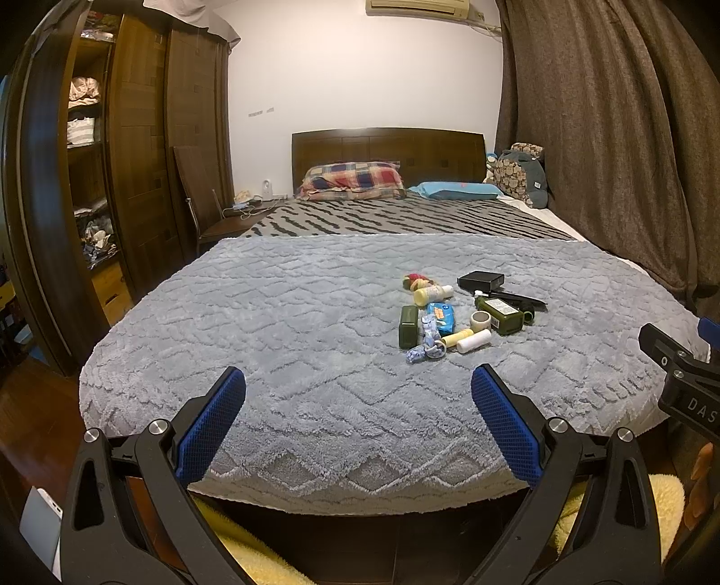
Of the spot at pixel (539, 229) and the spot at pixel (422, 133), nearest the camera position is the spot at pixel (539, 229).
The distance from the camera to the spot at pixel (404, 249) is 0.76 m.
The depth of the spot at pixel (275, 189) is 2.03 m.
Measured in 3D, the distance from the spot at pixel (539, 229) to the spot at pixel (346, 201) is 1.08 m.
